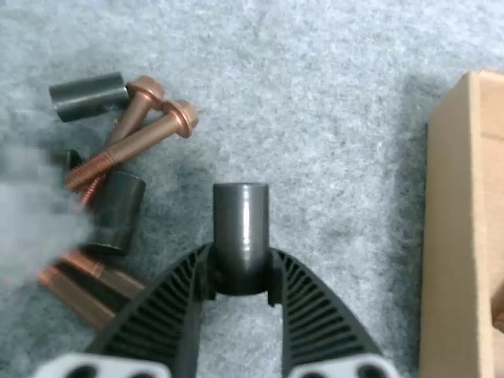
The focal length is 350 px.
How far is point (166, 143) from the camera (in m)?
0.18
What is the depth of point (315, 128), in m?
0.19
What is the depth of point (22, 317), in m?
0.14
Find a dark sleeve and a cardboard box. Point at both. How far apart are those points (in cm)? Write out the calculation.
Dark sleeve: at (240, 228), depth: about 11.4 cm
Cardboard box: at (461, 237), depth: about 14.8 cm
Offset in the image plane: about 9.0 cm
Depth offset = 14.8 - 11.4 = 3.4 cm
Total distance = sqrt(offset in the image plane^2 + depth offset^2) = sqrt(9.0^2 + 3.4^2) = 9.6 cm
